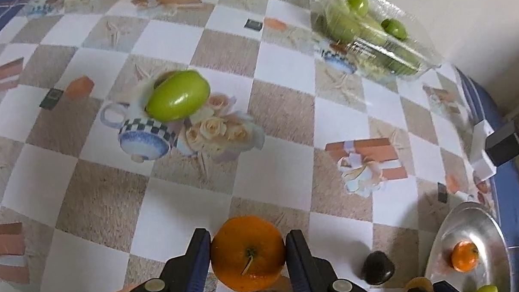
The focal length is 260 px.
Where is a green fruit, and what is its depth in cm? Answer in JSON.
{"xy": [181, 95], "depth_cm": 19.8}
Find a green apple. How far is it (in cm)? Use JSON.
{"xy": [394, 27], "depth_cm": 33.4}
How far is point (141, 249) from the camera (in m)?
0.174
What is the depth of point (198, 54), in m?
0.256
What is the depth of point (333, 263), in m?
0.199
